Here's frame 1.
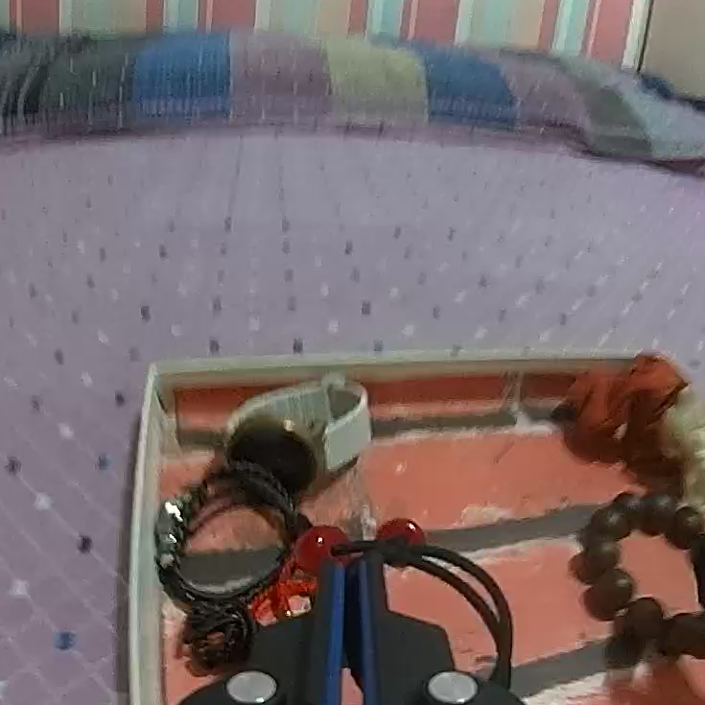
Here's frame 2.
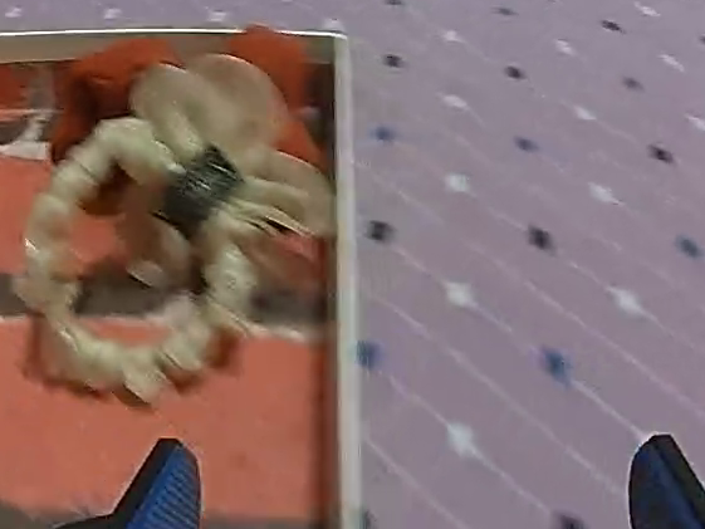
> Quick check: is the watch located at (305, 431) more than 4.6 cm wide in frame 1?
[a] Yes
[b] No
a
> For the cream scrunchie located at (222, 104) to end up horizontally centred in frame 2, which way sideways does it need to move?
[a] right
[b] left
a
